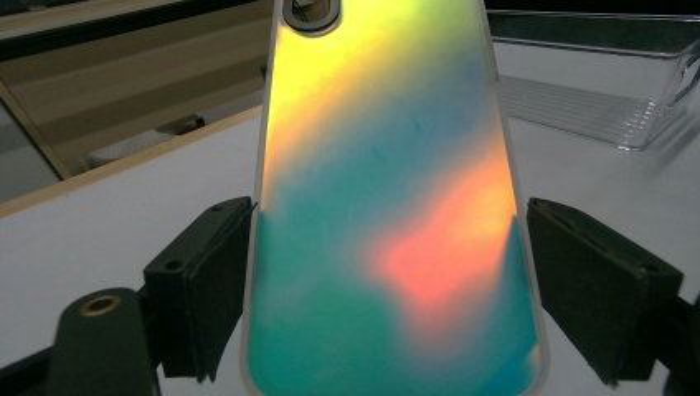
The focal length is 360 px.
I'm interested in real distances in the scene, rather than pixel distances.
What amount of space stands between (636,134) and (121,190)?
45.1cm

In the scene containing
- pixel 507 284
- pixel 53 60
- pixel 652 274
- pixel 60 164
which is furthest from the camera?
pixel 60 164

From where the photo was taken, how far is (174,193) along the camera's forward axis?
1.076 feet

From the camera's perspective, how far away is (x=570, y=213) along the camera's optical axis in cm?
8.5

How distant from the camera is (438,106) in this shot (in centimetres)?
9.6

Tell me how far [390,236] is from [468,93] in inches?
1.77

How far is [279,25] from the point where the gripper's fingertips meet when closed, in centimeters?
7.2

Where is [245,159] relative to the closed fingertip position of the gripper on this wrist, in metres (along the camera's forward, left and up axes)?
(0.248, 0.116, 0.047)

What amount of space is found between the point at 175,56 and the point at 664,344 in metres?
1.494

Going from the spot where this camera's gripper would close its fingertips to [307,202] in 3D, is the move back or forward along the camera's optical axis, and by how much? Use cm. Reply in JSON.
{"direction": "back", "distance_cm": 2.5}

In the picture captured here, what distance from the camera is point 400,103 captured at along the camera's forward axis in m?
0.097

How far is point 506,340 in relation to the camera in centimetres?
8.0

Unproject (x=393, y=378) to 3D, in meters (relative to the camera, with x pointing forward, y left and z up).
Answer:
(0.078, -0.009, -0.039)

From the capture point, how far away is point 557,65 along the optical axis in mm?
291

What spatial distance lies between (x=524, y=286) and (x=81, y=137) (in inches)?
59.15

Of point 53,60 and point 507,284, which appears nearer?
point 507,284

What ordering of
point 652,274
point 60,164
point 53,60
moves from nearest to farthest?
point 652,274 < point 53,60 < point 60,164

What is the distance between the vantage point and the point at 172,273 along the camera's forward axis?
0.062 meters

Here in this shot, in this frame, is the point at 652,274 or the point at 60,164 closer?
the point at 652,274

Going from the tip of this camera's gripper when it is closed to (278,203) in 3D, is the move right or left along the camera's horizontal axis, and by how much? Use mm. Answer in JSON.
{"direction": "left", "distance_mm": 27}

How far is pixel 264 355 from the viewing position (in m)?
0.079

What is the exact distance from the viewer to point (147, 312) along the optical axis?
0.211 feet

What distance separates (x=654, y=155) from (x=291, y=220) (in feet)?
0.993

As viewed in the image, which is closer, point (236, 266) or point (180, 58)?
point (236, 266)

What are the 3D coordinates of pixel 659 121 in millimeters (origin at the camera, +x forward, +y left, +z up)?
(269, -234, 58)

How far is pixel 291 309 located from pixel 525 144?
11.24 inches

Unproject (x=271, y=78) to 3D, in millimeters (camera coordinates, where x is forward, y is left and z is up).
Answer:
(104, 23, 35)
